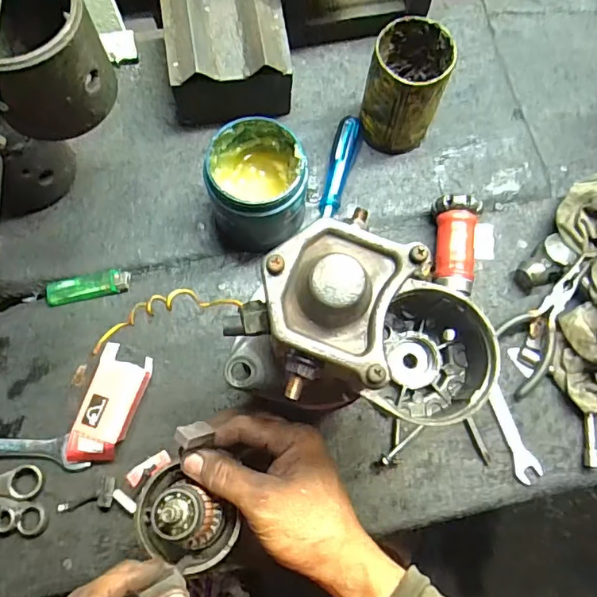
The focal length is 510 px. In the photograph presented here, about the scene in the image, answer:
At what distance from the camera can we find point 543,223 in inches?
21.48

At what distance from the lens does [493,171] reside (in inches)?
21.79

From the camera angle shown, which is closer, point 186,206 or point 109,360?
point 109,360

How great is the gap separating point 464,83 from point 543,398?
0.363m

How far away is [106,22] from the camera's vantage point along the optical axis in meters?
0.701

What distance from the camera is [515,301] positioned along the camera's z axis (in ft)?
1.691

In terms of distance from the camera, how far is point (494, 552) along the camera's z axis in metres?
1.251

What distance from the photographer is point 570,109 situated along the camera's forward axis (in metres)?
0.584

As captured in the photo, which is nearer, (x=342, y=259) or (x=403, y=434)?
(x=342, y=259)

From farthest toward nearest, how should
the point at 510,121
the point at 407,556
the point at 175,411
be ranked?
the point at 407,556
the point at 510,121
the point at 175,411

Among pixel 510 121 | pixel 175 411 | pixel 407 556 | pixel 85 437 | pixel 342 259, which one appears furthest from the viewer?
pixel 407 556

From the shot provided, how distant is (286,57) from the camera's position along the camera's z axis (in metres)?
0.498

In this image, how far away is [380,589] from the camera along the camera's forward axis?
0.308m

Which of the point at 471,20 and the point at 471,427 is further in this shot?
the point at 471,20

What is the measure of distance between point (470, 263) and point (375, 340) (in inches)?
11.74

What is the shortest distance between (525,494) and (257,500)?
28.3 centimetres

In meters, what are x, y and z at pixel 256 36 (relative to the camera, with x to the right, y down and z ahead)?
(-0.041, -0.253, 0.485)

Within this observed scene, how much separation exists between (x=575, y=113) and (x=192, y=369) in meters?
0.522

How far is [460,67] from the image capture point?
23.34 inches

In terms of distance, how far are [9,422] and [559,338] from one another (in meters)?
0.535

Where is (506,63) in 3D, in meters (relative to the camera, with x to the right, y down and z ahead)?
(0.251, -0.284, 0.602)

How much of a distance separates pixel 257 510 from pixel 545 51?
24.22 inches

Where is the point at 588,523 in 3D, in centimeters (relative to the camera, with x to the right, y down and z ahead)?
(73.2, 56.7, 128.2)
